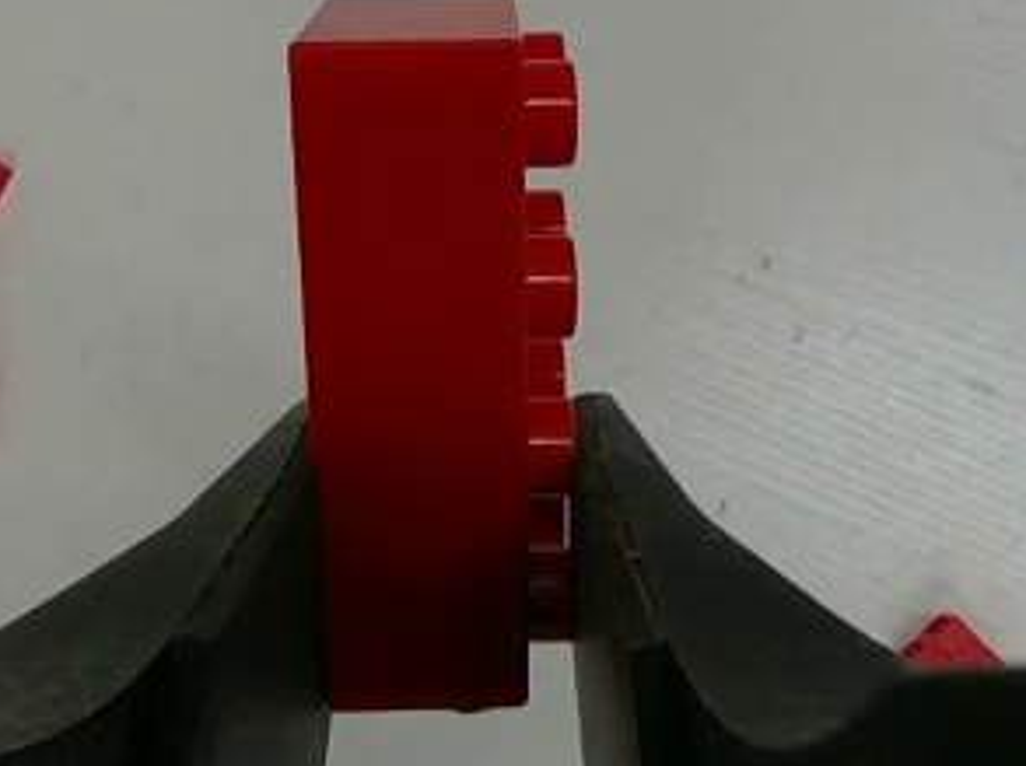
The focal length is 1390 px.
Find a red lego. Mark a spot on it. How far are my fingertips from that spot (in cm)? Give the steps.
Where the fingertips would meet: at (459, 430), depth ≈ 14.9 cm
Red lego: at (435, 260), depth ≈ 11.8 cm
Forward = object depth − fingertip depth = 11.8 − 14.9 = -3.1 cm
Right of the fingertips ≈ -0.1 cm
Down from the fingertips ≈ -1.8 cm
Straight-line distance = √(forward² + right² + down²) = √((-3.1)² + (-0.1)² + (-1.8)²) = 3.6 cm
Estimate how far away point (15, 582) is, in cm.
33.6
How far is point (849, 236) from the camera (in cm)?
33.1
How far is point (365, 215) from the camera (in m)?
0.117
